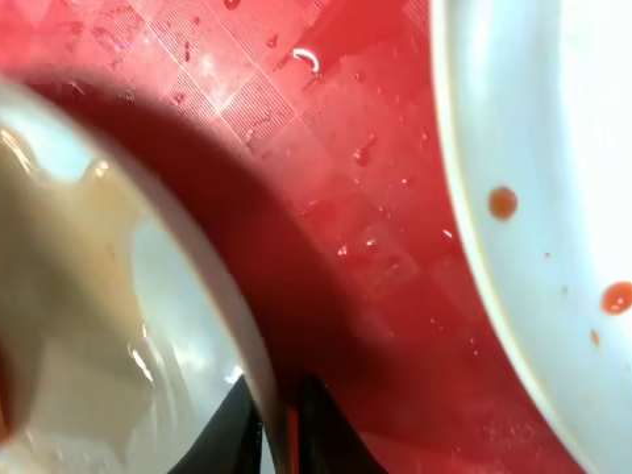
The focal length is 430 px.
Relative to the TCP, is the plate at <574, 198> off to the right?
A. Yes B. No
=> A
